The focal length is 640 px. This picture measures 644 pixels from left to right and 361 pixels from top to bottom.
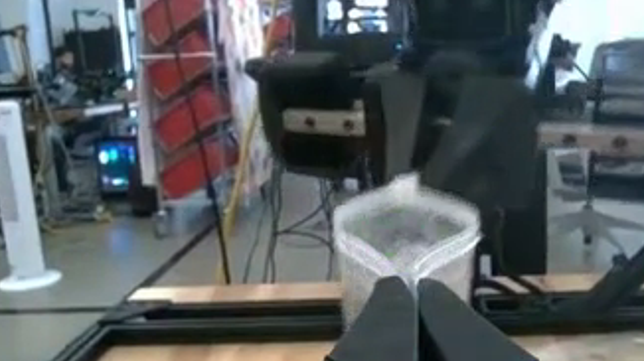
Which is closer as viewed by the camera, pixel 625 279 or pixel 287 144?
pixel 287 144

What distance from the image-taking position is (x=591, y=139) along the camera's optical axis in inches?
10.16

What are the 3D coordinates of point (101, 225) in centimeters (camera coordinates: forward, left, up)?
(440.8, 148.7, -31.2)

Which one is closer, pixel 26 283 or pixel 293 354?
pixel 293 354

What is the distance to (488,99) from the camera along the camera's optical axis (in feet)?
0.833

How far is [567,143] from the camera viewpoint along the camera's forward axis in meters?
0.263

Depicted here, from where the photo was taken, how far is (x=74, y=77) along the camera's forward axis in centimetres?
457.4

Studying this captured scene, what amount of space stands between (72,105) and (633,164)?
4.353 m

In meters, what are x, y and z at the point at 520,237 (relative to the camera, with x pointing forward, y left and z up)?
(0.909, -0.287, -0.083)

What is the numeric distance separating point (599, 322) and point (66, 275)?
3.173 metres

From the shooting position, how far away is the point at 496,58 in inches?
10.94

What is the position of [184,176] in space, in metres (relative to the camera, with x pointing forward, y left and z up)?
(4.004, 0.841, 0.021)

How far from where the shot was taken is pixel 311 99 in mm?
307

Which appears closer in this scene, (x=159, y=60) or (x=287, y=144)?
(x=287, y=144)

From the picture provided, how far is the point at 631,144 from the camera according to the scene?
0.254 m

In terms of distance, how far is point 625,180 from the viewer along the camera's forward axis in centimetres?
26.2

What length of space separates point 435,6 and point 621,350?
1.467ft

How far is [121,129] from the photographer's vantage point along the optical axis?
4622 millimetres

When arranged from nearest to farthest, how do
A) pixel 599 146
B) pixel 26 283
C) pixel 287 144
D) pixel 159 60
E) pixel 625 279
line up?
pixel 599 146, pixel 287 144, pixel 625 279, pixel 26 283, pixel 159 60

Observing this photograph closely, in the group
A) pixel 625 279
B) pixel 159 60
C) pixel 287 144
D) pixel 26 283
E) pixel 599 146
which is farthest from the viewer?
pixel 159 60

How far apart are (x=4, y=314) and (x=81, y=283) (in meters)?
0.430

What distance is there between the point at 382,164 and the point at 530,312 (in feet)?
1.394

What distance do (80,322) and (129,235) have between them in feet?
4.663
